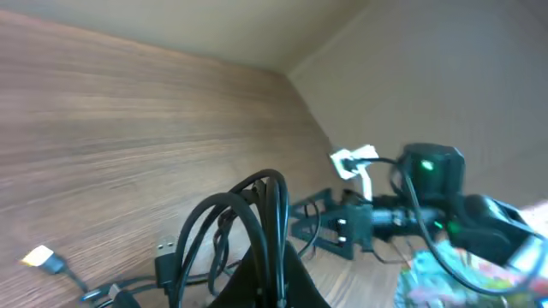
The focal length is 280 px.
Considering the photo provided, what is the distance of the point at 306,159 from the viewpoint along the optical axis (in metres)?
0.805

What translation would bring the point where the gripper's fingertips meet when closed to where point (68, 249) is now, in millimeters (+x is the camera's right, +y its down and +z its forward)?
(-210, 64, 187)

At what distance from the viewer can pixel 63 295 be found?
260 mm

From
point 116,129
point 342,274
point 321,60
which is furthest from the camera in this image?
point 321,60

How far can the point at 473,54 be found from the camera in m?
0.801

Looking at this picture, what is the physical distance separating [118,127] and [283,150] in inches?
16.51

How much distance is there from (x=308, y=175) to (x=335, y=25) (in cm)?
53.1

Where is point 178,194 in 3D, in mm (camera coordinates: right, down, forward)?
(-144, 60, 416)

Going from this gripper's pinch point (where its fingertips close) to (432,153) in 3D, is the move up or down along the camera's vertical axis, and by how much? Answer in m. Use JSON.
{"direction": "up", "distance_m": 0.035}

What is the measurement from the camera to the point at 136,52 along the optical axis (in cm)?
51.1

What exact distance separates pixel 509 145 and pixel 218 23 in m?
0.856

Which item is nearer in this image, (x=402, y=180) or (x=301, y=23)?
(x=402, y=180)

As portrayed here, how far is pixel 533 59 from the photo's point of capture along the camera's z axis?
73.7 cm

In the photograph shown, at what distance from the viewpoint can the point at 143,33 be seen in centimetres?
53.7

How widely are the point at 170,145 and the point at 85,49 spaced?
7.77 inches

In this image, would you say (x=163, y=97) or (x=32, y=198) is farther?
(x=163, y=97)

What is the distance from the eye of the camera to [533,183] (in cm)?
76.8

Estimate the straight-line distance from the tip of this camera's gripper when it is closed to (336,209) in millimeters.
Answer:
257

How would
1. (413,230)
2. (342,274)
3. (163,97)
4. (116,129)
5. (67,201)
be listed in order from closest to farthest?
1. (67,201)
2. (413,230)
3. (116,129)
4. (163,97)
5. (342,274)

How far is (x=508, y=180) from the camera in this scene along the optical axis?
796 mm

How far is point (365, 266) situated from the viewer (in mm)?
726

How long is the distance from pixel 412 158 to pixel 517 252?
0.510 feet

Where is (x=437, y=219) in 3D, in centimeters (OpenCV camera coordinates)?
(21.1, 8.4, 35.8)

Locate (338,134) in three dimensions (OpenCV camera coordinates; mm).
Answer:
(239, -74, 1035)

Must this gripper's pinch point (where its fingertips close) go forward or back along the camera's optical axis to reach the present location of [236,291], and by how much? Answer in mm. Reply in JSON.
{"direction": "back", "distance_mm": 35}

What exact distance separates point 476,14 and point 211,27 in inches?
29.52

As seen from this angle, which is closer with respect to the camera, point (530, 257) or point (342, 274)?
point (530, 257)
